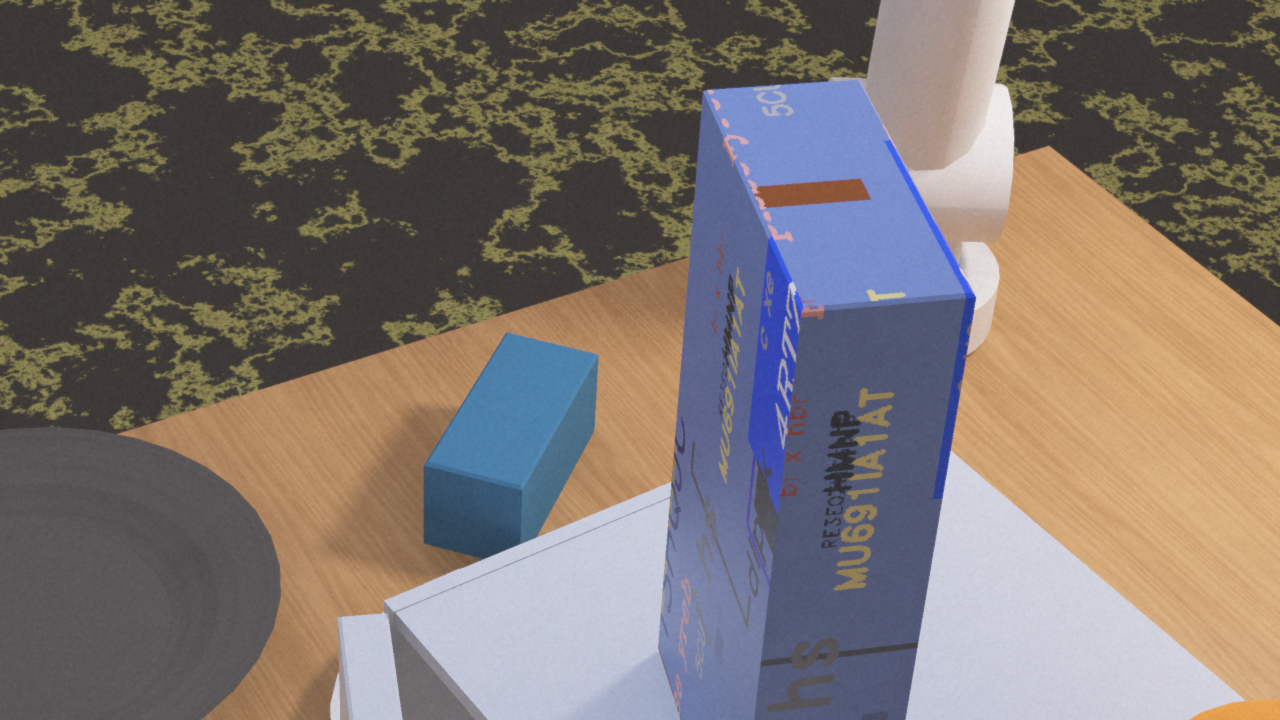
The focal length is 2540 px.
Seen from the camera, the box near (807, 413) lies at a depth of 544 millimetres.
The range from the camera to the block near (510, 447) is 1096 millimetres.
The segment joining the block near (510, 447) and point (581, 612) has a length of 385 millimetres.
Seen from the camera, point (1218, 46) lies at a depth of 2980 millimetres.
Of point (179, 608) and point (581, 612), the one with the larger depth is point (179, 608).
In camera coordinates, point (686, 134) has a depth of 2765 millimetres.
